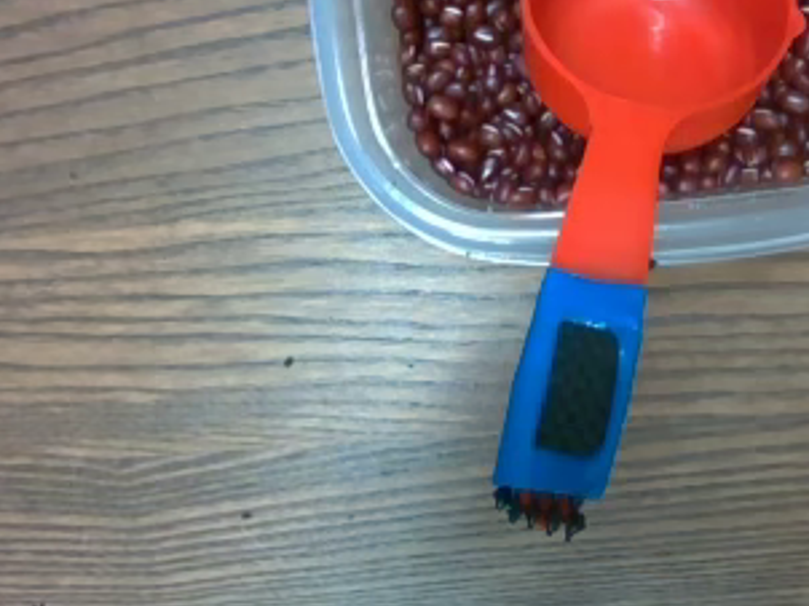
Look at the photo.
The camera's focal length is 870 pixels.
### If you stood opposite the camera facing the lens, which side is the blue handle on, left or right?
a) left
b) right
a) left

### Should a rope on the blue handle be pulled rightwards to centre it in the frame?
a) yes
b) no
b) no

